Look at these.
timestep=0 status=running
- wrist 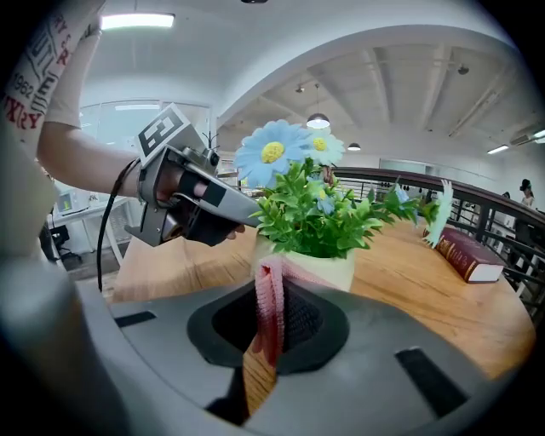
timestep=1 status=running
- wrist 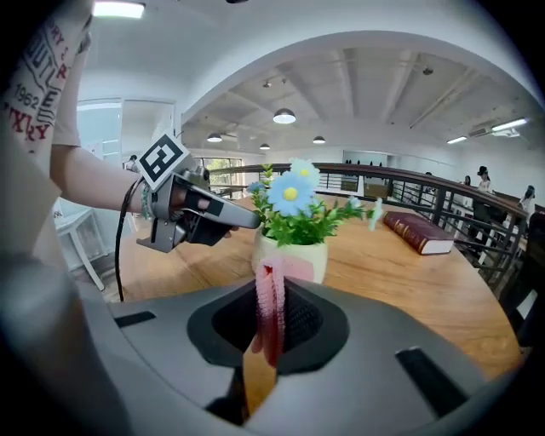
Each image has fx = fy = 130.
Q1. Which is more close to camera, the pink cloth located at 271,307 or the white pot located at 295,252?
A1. The pink cloth.

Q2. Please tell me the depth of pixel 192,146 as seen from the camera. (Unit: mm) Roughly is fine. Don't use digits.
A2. Four thousand two hundred thirty-nine millimetres.

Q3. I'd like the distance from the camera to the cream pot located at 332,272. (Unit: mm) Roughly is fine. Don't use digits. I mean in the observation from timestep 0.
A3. One hundred three millimetres.

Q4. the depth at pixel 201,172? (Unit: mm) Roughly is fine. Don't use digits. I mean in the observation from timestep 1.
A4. One hundred eighty-eight millimetres.

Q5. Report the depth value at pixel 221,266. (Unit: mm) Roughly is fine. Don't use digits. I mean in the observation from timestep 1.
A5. Two hundred twenty-six millimetres.

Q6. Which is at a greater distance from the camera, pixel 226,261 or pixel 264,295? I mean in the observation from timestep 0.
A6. Pixel 226,261.

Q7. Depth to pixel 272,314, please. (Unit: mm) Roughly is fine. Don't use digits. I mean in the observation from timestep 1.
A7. Eighty millimetres.

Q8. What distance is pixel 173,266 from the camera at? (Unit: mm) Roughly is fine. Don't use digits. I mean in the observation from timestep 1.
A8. Two hundred nine millimetres.

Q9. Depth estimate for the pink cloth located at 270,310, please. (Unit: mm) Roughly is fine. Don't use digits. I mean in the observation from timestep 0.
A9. Seventy-nine millimetres.

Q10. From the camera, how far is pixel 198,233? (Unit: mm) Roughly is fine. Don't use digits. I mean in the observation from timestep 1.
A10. One hundred ninety-two millimetres.

